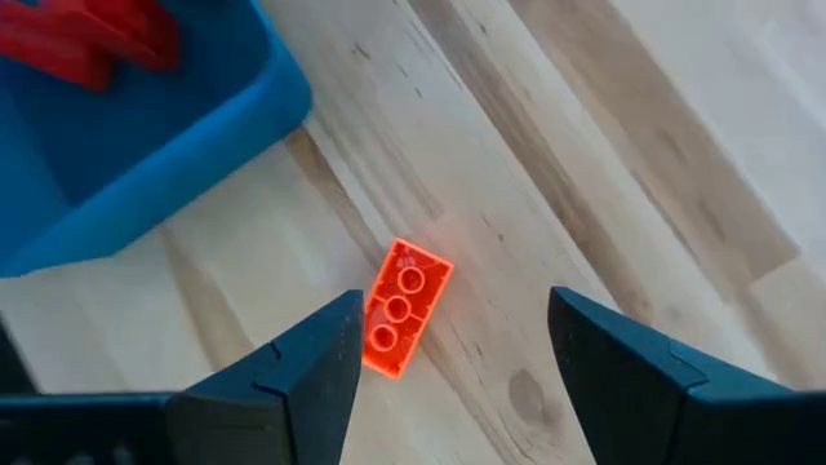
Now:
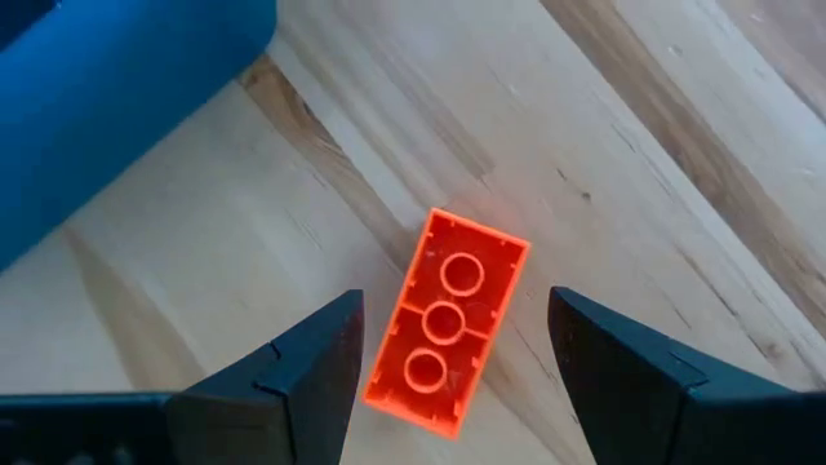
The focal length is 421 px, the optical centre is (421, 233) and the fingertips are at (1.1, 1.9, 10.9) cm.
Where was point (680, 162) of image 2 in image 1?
[563, 220]
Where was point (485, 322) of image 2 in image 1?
[423, 311]
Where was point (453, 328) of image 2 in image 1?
[403, 313]
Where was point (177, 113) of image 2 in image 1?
[241, 159]
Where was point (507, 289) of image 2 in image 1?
[437, 292]
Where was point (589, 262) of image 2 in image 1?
[498, 280]
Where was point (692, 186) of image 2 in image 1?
[569, 236]
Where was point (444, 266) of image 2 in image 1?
[401, 274]
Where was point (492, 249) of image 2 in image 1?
[430, 266]
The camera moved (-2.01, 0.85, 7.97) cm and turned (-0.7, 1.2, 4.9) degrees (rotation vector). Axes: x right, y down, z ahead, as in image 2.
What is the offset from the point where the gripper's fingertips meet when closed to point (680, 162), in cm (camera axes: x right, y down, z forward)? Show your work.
Match in image 1: (563, 220)
Lens distortion: small
Without the rotation = (563, 220) rotated by (0.7, -1.2, -4.9) degrees = (552, 203)
Parallax in x = 552 - 680 = -128 px
Pixels from centre = 552 - 421 = 131 px
Depth = (focal length * move right - pixels from centre * move ahead) / parallax = (421 * (-2.01) - 131 * 7.97) / (-128) = (-846.21 - 1044.07) / (-128) = -1890.28 / (-128) = 14.8 cm
Right of the camera = (x - centre x) * depth / focal length = (680 - 421) * 14.8 / 421 = 9.1 cm
Down from the camera = (y - centre y) * depth / focal length = (162 - 233) * 14.8 / 421 = -2.5 cm
From the fingertips = (right, down, depth) - fingertips = (9.1, -2.5, 14.8) - (1.1, 1.9, 10.9) = (8.0, -4.4, 3.9) cm
Between the fingers? no
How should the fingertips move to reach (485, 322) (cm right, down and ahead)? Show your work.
Match in image 1: (423, 311)
Lens distortion: small
Without the rotation = (423, 311) rotated by (0.7, -1.2, -4.9) degrees = (421, 306)
Parallax in x = 421 - 485 = -64 px
Pixels from centre = 421 - 421 = 0 px
Depth = (focal length * move right - pixels from centre * move ahead) / parallax = (421 * (-2.01) - 0 * 7.97) / (-64) = (-846.21 - 0) / (-64) = -846.21 / (-64) = 13.2 cm
Right of the camera = (x - centre x) * depth / focal length = (485 - 421) * 13.2 / 421 = 2.0 cm
Down from the camera = (y - centre y) * depth / focal length = (322 - 233) * 13.2 / 421 = 2.8 cm
From the fingertips = (right, down, depth) - fingertips = (2.0, 2.8, 13.2) - (1.1, 1.9, 10.9) = (0.9, 0.9, 2.3) cm
Between the fingers? no
